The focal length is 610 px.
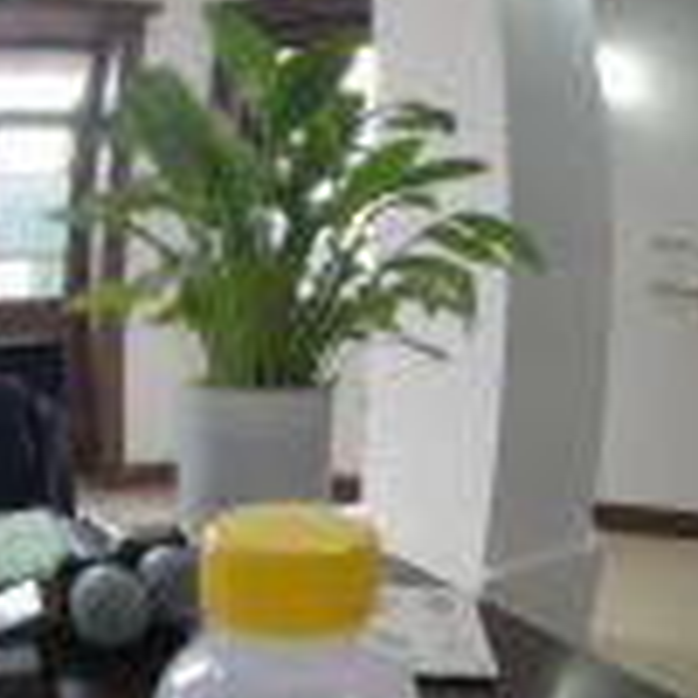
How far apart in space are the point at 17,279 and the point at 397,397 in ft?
9.184

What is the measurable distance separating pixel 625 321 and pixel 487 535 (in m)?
2.228

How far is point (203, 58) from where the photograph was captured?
3365mm

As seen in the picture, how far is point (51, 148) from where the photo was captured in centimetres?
325.8

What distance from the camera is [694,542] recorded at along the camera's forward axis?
9.070 feet

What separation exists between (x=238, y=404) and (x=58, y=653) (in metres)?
0.249

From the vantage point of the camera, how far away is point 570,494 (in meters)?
1.309

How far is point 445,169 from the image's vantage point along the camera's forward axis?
62.7cm

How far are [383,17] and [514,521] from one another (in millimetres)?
1297

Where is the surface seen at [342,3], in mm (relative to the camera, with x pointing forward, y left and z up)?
(3183, -15, 2116)

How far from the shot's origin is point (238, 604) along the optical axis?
0.363 ft

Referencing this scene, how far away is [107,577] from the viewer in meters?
0.338

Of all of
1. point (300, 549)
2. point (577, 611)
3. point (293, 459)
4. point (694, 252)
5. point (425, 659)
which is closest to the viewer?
point (300, 549)

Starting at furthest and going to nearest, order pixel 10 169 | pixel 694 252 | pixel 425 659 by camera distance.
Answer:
pixel 10 169, pixel 694 252, pixel 425 659

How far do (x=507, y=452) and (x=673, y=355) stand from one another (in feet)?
7.228

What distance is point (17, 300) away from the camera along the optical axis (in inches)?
125.98

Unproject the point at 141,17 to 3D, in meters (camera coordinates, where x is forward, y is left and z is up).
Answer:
(3.127, 1.157, 2.124)

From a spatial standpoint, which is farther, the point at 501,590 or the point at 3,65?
the point at 3,65

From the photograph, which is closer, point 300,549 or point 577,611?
point 300,549

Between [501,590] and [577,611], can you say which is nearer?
[501,590]

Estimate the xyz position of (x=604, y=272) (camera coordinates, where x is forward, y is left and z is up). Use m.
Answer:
(1.348, -0.604, 0.208)

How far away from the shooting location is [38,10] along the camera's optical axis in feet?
9.052

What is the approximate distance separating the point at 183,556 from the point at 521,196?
102.8cm
